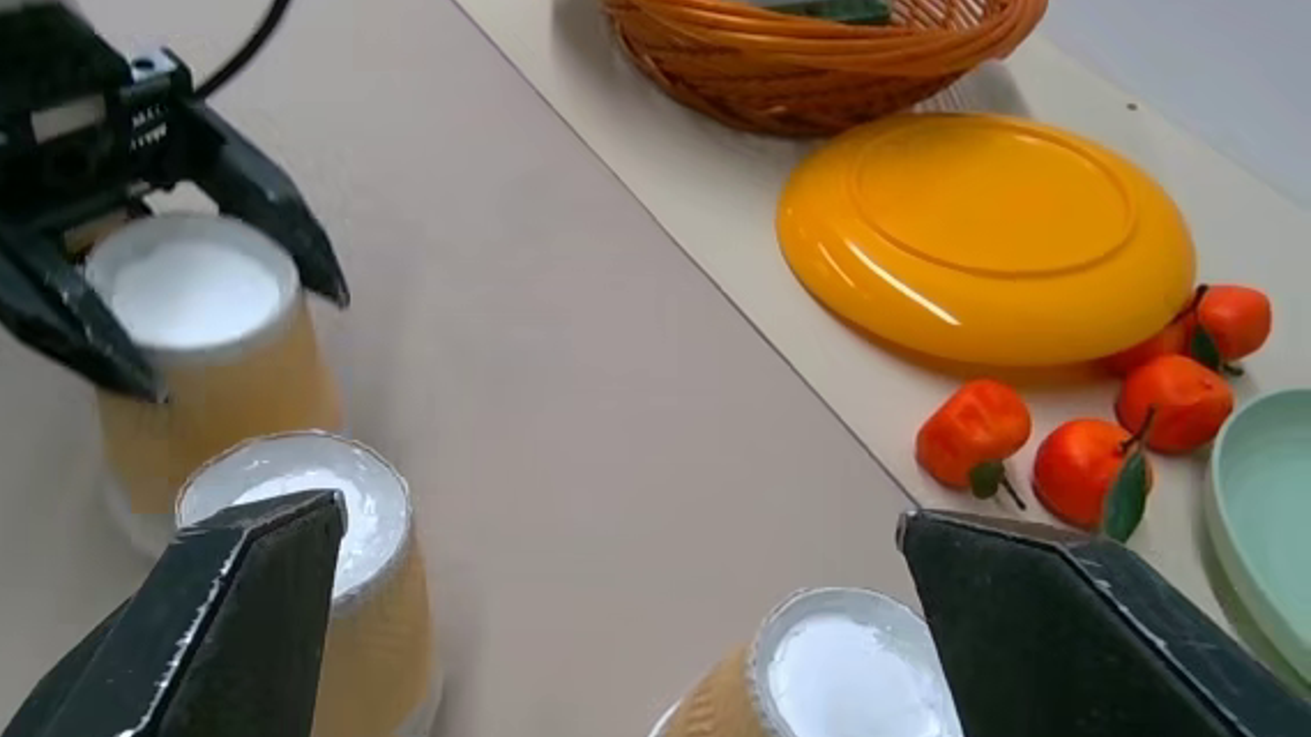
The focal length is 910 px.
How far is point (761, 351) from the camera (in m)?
0.405
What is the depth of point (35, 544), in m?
0.289
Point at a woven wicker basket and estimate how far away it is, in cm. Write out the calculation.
Position in the image: (766, 72)
Endpoints: (616, 29), (1028, 29)
Size in pixels = 1028 - 616 = 412 px
Actual size ≈ 22.3 cm
Depth = focal length × actual size / size in pixels = 910 × 22.3 / 412 = 49.3 cm
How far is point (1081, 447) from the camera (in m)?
0.349
